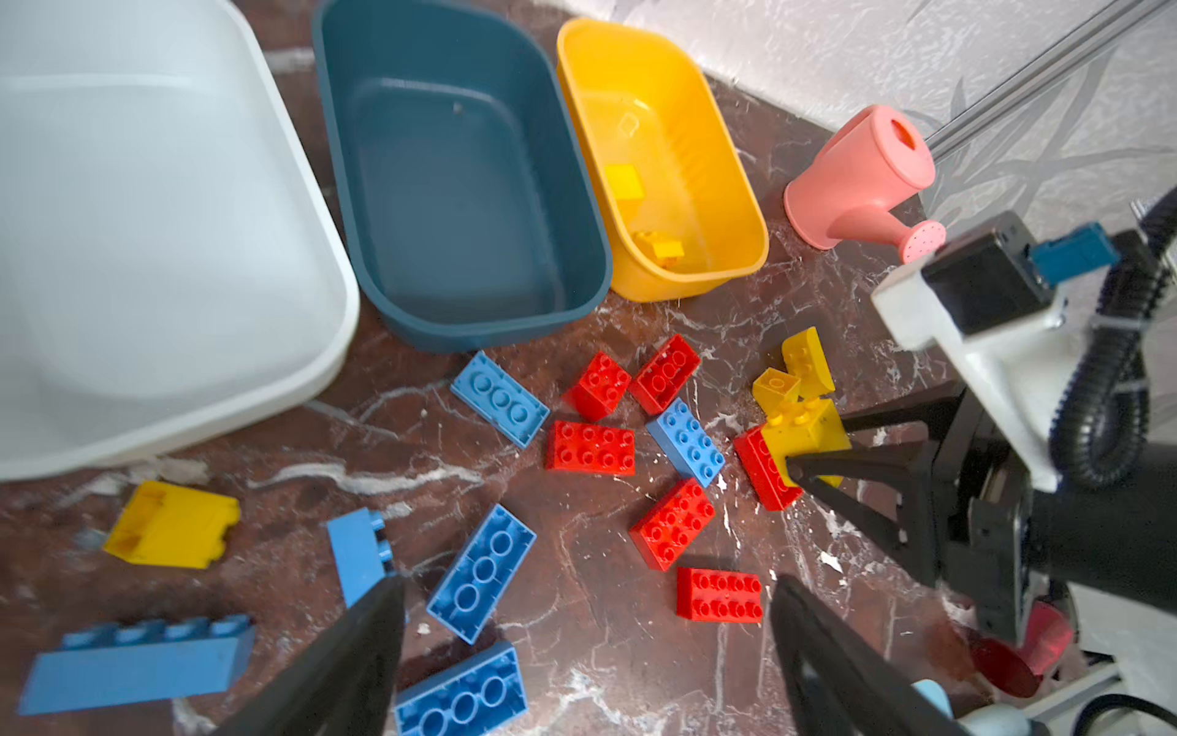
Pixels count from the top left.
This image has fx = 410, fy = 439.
breadth of the blue lego near (x=468, y=594) - 3.4 centimeters.
estimated 3D distance, the yellow brick near (x=173, y=522) to the blue lego near (x=468, y=594) - 14.4 centimeters.
Euclidean the yellow tub near (x=684, y=221)–the dark teal-blue tub near (x=472, y=218) - 22.2 centimeters.
